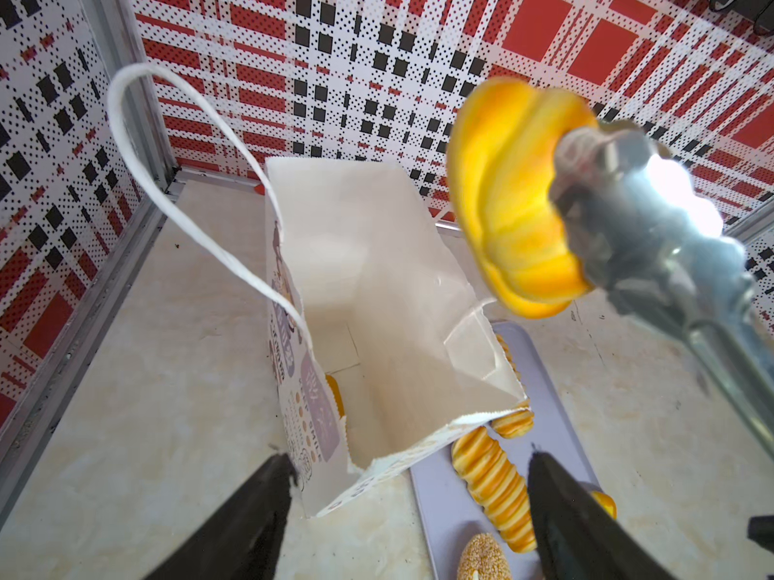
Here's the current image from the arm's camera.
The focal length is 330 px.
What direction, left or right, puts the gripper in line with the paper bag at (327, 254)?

Left.

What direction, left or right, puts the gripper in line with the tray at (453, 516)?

Right.

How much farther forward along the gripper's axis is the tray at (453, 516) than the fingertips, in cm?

Approximately 17.5 centimeters.

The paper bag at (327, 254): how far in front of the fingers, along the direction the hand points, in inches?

Approximately 10.4 inches.

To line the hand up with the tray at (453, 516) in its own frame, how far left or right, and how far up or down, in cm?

Right: 5.5 centimeters, then down: 32.3 centimeters.

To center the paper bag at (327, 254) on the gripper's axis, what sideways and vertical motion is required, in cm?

Left: 8.4 centimeters, then down: 4.0 centimeters.

